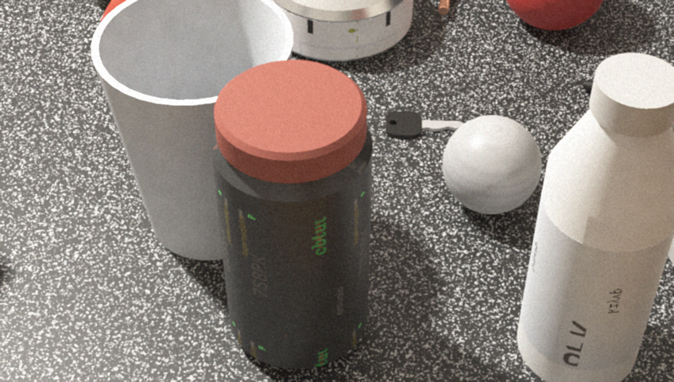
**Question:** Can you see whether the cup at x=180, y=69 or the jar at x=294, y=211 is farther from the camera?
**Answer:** cup

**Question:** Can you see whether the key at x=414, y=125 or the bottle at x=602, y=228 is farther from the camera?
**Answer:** key

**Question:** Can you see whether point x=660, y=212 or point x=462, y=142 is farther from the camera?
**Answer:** point x=462, y=142

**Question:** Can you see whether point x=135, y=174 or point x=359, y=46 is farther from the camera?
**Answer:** point x=359, y=46

